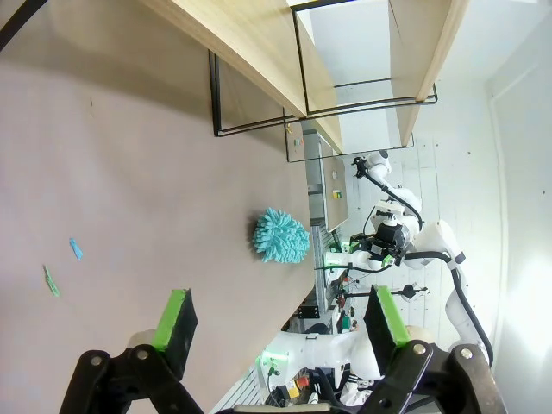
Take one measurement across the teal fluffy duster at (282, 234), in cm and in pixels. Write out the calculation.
True span ≈ 10.8 cm
Opposite edges: (275, 260), (289, 215)
Apparent span = √((289 − 275)² + (260 − 215)²) = 47 px
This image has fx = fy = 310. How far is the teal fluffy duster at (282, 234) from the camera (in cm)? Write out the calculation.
Depth = focal length × true span ÷ apparent span = 310 × 10.8 ÷ 47 = 71.2 cm
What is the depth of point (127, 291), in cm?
30.3
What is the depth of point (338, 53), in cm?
223.1
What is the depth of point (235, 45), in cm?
23.2
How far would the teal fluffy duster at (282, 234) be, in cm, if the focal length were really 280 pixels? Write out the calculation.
Depth = focal length × true span ÷ apparent span = 280 × 10.8 ÷ 47 = 64.3 cm
